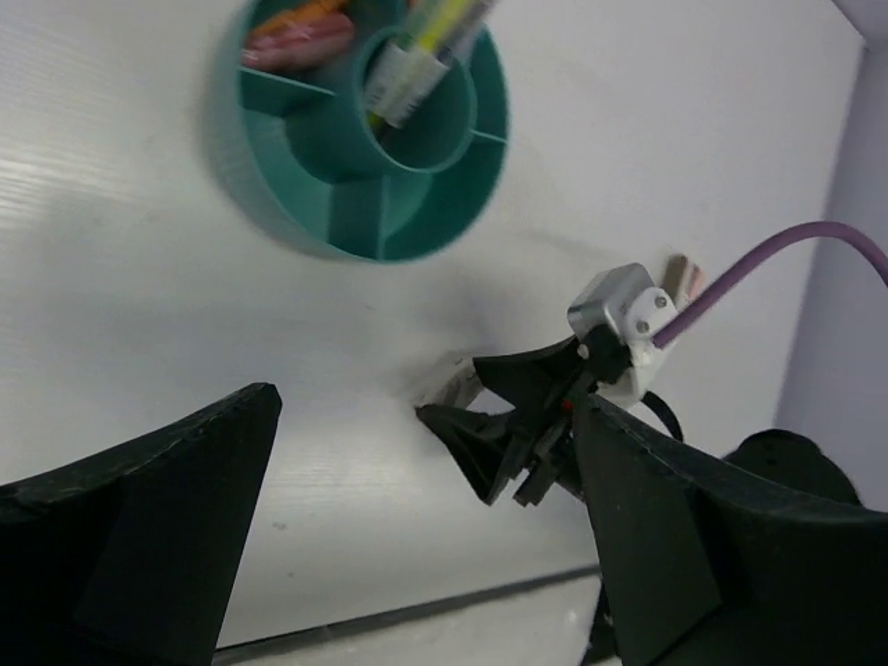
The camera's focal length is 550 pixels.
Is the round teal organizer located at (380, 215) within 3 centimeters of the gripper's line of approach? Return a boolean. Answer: false
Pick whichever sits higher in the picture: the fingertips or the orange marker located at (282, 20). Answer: In the picture, the orange marker located at (282, 20) appears higher than the fingertips.
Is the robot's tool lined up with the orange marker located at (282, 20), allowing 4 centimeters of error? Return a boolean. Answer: false
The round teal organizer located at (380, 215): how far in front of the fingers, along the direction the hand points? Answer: I'd say 13.7 centimeters.
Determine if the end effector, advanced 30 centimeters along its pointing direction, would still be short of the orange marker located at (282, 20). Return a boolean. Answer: false
